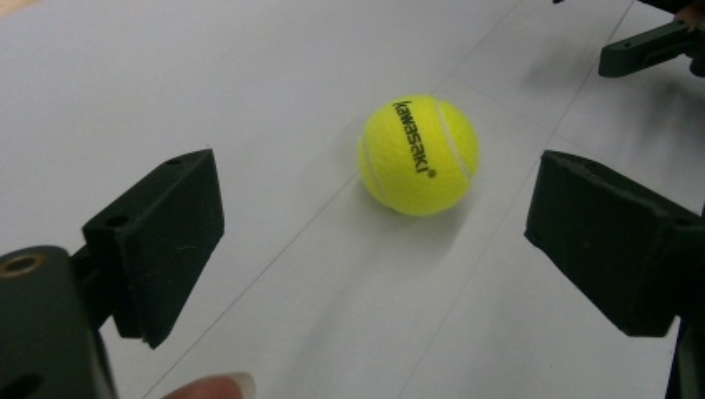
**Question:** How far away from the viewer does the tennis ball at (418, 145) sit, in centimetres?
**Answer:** 17.4

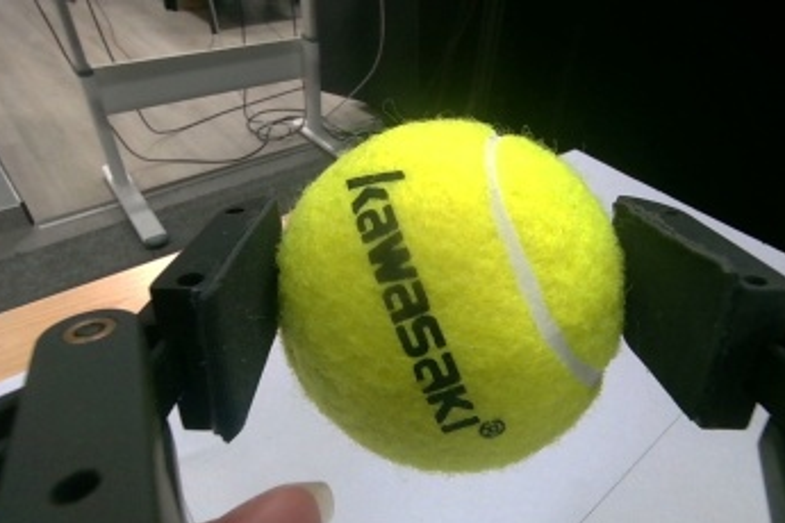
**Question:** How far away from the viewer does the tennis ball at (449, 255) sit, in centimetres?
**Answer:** 8.2

